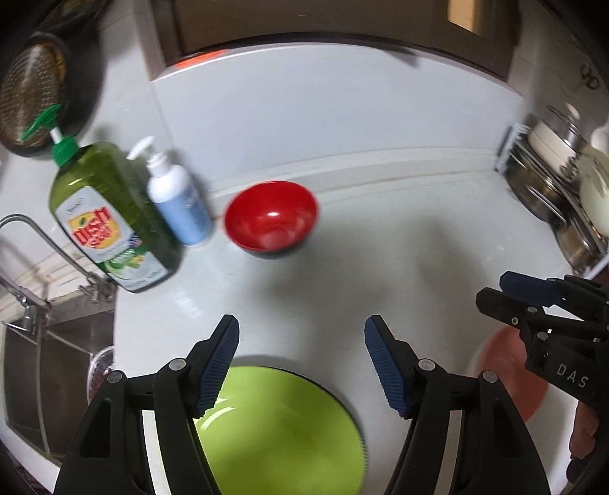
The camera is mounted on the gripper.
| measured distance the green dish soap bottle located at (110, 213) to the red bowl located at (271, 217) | 0.222 m |
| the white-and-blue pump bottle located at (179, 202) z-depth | 0.261 m |
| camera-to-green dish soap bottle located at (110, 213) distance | 0.186 m |
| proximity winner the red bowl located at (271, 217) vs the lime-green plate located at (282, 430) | the lime-green plate |
